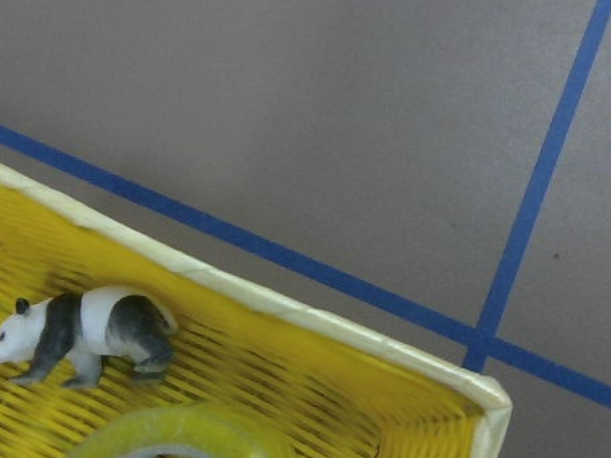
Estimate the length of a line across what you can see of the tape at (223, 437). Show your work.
Real size ≈ 9.5 cm
Opposite edges: (69, 453), (296, 453)
Size in the image = 296 - 69 = 227 px
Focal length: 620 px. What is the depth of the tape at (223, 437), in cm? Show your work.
Depth = focal length * real size / size in the image = 620 * 9.5 / 227 = 25.9 cm
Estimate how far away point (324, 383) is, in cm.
29.3
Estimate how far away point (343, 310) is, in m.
0.318
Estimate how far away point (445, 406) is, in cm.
24.6
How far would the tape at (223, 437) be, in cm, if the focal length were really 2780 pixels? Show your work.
Depth = focal length * real size / size in the image = 2780 * 9.5 / 227 = 116.3 cm
